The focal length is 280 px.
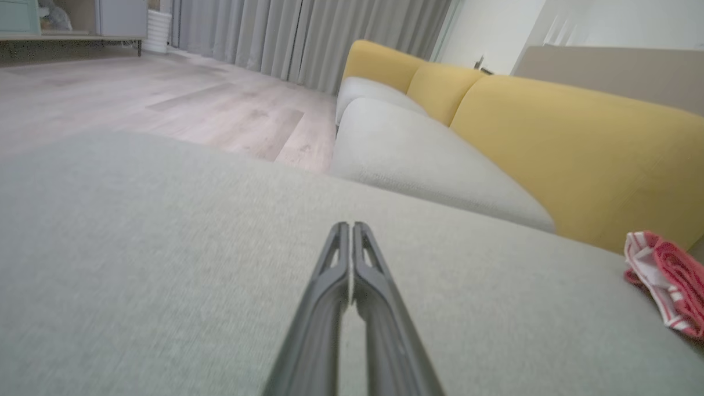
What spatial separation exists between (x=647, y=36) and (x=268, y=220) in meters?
1.853

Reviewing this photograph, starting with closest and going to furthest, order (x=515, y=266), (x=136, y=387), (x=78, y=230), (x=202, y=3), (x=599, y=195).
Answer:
(x=136, y=387)
(x=78, y=230)
(x=515, y=266)
(x=599, y=195)
(x=202, y=3)

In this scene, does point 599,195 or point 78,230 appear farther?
point 599,195

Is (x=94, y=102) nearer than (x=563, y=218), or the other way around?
(x=563, y=218)

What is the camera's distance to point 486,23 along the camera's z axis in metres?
2.220

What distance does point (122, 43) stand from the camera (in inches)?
97.96

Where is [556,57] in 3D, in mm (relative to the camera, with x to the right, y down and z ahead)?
(1025, -703, 1412)

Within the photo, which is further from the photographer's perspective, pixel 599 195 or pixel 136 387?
pixel 599 195

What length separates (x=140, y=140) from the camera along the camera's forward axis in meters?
0.371

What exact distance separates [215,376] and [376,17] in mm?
3745

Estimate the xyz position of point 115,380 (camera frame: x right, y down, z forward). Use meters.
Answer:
(-0.115, 0.089, 0.128)

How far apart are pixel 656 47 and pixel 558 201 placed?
1.060 m

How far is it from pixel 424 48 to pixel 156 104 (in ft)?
9.681

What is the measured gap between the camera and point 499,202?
2.195 ft

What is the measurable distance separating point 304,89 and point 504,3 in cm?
206.0

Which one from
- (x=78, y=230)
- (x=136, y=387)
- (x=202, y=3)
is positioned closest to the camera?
(x=136, y=387)

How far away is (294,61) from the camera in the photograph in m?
3.373

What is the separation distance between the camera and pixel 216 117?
160.3 cm

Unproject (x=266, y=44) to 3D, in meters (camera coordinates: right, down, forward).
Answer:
(-0.988, -1.767, 3.275)

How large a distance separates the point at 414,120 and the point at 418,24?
2668 mm

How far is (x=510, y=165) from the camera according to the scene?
3.393ft

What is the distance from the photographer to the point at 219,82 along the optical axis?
2366 mm

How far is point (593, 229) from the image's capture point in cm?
69.3
